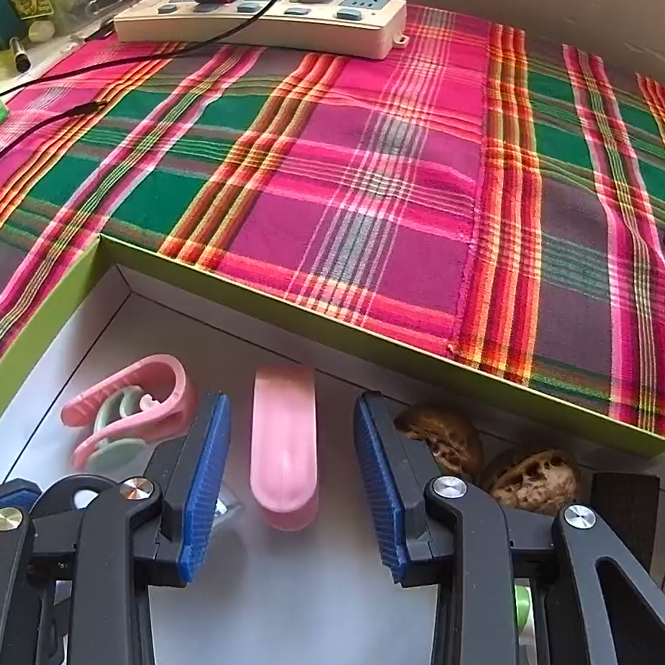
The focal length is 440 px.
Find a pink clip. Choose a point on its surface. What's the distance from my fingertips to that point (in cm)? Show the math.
Where the fingertips would meet: pixel (291, 414), depth ≈ 12.9 cm
Pink clip: pixel (284, 464), depth ≈ 10.8 cm
Forward = object depth - fingertip depth = 10.8 - 12.9 = -2.1 cm
Right of the fingertips ≈ -0.2 cm
Down from the fingertips ≈ 0.8 cm
Straight-line distance = √(forward² + right² + down²) = √((-2.1)² + (-0.2)² + 0.8²) = 2.3 cm
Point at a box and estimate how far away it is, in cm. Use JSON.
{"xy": [296, 633], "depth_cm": 10.0}
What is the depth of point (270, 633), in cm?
10.0
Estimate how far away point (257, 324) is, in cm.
13.8
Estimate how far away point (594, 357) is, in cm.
13.8
